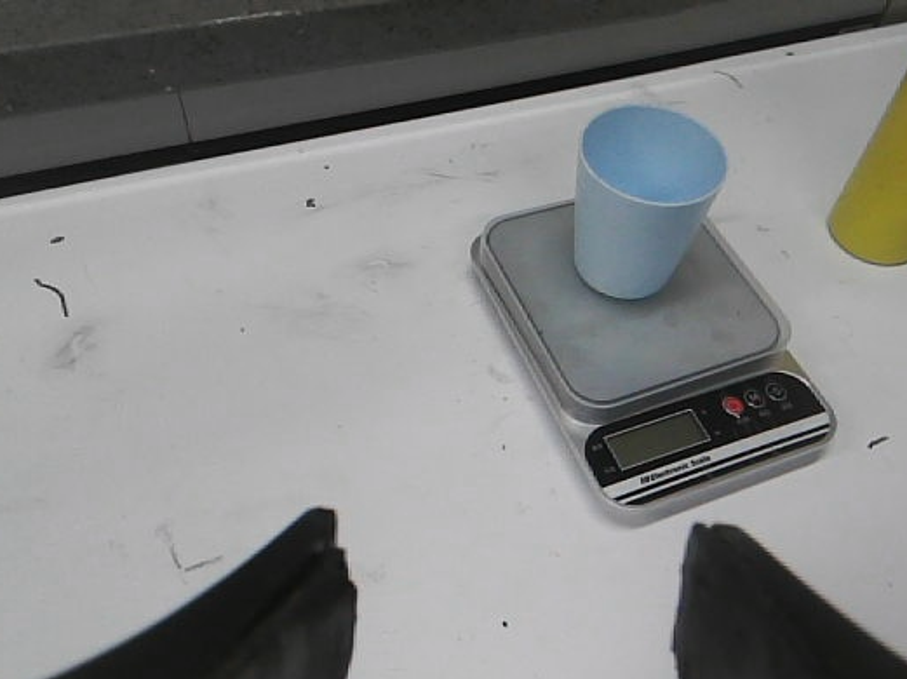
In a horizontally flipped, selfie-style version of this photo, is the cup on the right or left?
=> left
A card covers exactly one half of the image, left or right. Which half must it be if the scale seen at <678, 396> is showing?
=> left
